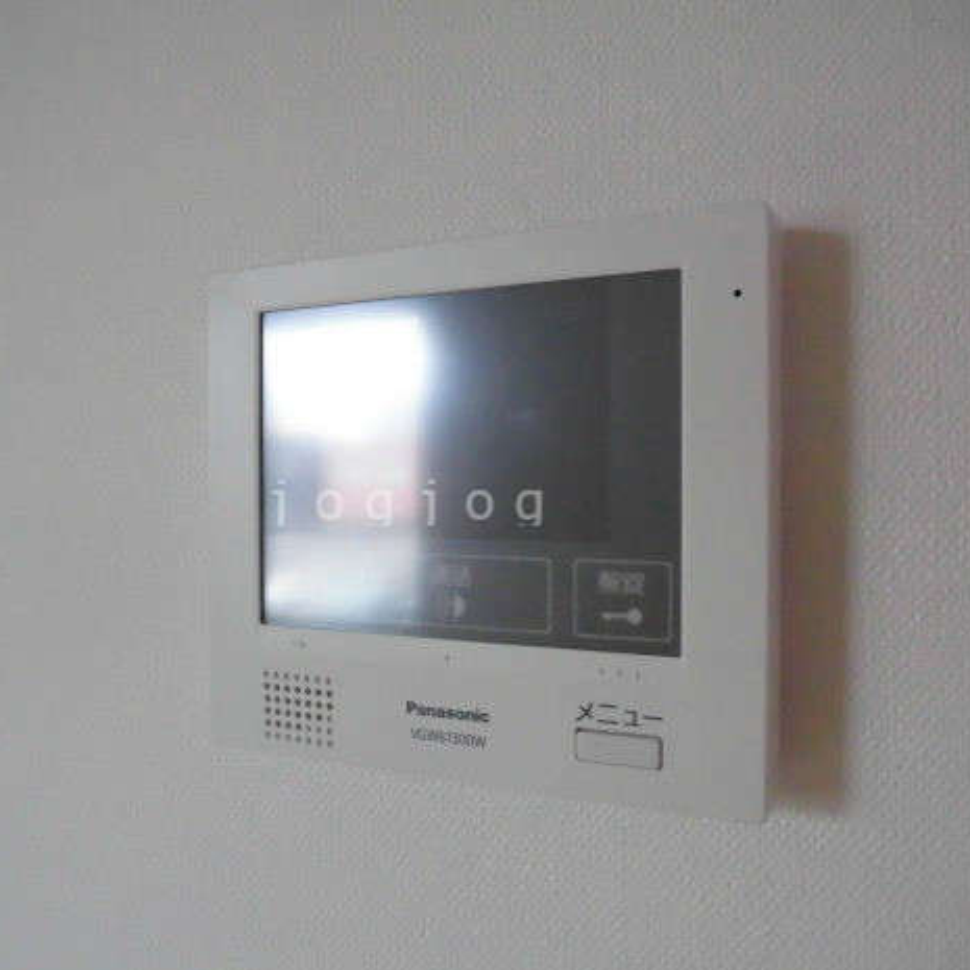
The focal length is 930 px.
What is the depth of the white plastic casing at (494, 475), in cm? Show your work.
Opposite edges: (651, 214), (651, 811)
Actual span ~ 17.8 cm
Span in pixels = 811 - 214 = 597 px
Depth = focal length * actual span / span in pixels = 930 * 17.8 / 597 = 27.7 cm
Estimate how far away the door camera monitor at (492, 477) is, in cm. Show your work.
Opposite edges: (723, 204), (723, 821)
Actual span ~ 18.4 cm
Span in pixels = 821 - 204 = 617 px
Depth = focal length * actual span / span in pixels = 930 * 18.4 / 617 = 27.7 cm
